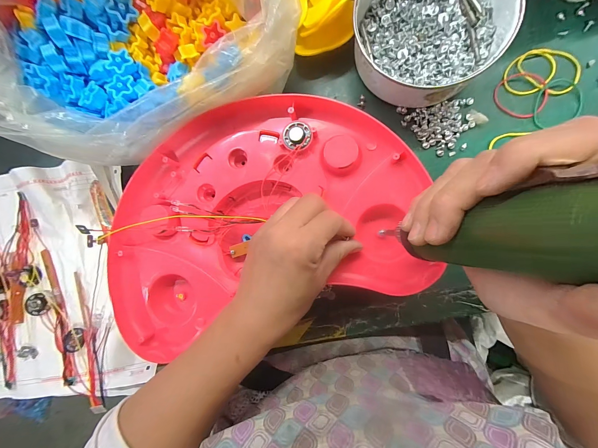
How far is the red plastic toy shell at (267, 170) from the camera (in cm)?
27.5
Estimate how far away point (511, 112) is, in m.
0.27
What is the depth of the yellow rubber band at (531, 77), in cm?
26.9
